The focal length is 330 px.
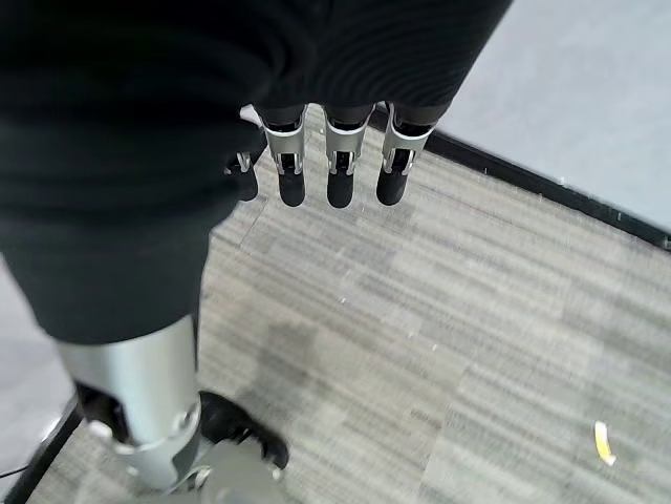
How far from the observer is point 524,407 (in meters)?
0.557

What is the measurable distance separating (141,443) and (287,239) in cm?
58.9

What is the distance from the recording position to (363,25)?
6.2 cm

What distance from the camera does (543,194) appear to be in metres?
0.658

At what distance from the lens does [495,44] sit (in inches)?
18.93

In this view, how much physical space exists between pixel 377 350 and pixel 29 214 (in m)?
0.581

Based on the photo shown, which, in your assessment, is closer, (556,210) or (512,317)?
(512,317)

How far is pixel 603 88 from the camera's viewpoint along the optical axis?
45.9 centimetres

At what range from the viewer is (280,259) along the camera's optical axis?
2.084ft

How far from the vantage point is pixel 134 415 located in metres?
0.061

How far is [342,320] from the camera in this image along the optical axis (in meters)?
0.601

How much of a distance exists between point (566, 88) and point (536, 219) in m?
0.246

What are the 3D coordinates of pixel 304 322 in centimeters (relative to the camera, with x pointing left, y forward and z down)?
(2.6, 60.0, 10.3)

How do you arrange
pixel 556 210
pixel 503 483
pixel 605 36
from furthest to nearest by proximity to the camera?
1. pixel 556 210
2. pixel 503 483
3. pixel 605 36

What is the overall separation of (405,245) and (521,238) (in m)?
0.225

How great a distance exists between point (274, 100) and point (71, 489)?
0.707 meters

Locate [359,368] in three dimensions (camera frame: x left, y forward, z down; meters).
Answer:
(-0.070, 0.577, 0.178)

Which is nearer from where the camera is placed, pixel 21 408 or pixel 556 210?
pixel 21 408

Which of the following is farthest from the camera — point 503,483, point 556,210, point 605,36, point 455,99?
point 556,210

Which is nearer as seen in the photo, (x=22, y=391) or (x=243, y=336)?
(x=22, y=391)

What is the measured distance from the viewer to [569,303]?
0.605 meters

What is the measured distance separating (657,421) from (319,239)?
0.666 m

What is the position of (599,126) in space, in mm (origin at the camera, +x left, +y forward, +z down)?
(-432, 506, -215)
